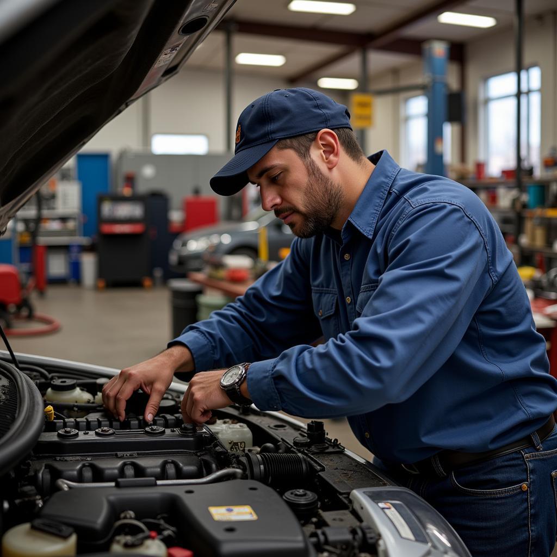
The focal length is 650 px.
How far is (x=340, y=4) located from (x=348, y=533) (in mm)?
9014

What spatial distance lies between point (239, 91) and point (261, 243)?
9.32 metres

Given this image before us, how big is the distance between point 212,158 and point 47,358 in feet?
30.3

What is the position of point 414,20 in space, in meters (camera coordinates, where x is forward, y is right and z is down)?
(9.27, 1.94, -3.67)

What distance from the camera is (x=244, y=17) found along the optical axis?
9.59 m

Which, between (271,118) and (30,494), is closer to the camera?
(30,494)

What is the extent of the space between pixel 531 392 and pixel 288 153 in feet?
2.14

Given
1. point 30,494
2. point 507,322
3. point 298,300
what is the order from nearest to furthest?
point 30,494 < point 507,322 < point 298,300

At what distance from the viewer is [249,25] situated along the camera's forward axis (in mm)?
9734

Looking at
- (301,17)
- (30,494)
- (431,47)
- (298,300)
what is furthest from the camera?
(301,17)

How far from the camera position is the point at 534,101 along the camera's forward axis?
1014 cm

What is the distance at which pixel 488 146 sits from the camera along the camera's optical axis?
1136 cm

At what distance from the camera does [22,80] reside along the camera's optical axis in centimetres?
79

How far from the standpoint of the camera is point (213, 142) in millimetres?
13477

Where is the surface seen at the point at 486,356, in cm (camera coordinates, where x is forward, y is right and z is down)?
(121, 39, 14)

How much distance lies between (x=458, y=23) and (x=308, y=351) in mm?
10340

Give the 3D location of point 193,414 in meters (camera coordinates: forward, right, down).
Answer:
(1.17, -0.15, 0.25)

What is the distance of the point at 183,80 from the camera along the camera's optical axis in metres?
13.1

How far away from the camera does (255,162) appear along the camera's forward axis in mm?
1229

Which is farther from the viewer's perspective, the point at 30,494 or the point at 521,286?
the point at 521,286

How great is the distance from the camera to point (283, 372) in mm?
1039

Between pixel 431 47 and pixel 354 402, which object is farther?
pixel 431 47

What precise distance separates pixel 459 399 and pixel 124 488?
0.61 m
